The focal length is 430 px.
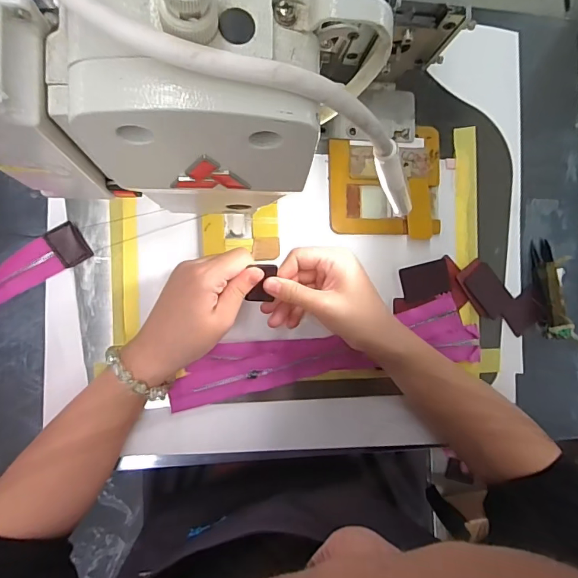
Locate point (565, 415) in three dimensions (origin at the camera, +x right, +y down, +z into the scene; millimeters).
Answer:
(294, 134, 455)

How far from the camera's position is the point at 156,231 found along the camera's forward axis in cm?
39.5

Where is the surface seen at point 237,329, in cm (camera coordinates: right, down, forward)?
(-4.8, 3.7, 39.5)

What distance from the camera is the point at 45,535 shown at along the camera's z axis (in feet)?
1.076

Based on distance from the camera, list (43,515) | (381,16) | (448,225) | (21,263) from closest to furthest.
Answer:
(381,16) → (43,515) → (21,263) → (448,225)

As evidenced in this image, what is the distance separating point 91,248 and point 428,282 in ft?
1.067

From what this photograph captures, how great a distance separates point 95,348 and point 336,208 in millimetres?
261

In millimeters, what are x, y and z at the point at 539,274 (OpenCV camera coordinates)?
(266, -15, 455)

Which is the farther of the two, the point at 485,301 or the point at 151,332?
the point at 485,301

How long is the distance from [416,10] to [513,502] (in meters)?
0.412

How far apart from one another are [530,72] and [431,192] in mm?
181

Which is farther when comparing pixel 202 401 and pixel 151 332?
pixel 202 401

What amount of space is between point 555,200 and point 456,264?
13.9 cm

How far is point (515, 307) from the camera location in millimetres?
450

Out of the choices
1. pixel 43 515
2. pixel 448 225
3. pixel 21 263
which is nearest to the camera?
pixel 43 515

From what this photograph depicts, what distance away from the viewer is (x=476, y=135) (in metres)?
0.448

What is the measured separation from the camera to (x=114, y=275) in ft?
1.286

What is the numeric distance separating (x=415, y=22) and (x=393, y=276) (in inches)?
8.62

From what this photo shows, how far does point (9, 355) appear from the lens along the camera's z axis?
0.377 meters

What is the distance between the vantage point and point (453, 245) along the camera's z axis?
0.440 metres

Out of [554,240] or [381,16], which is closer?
[381,16]

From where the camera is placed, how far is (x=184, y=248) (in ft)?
1.317

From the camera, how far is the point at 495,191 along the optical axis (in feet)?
1.477
